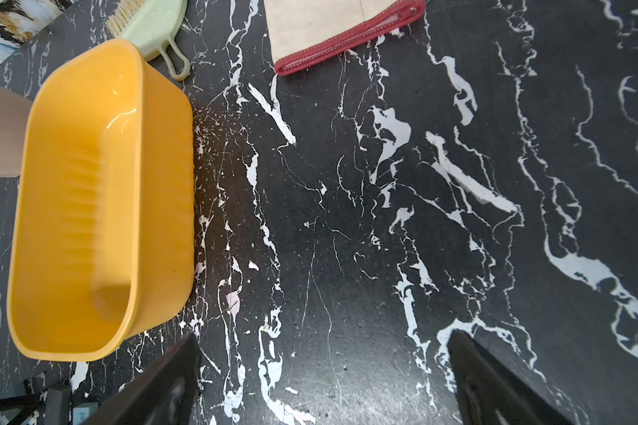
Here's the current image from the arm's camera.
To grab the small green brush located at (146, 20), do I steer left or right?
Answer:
left
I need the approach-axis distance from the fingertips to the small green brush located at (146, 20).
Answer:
approximately 30.1 centimetres
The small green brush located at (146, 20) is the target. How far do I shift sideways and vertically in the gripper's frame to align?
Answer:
22.0 centimetres left; 13.2 centimetres up
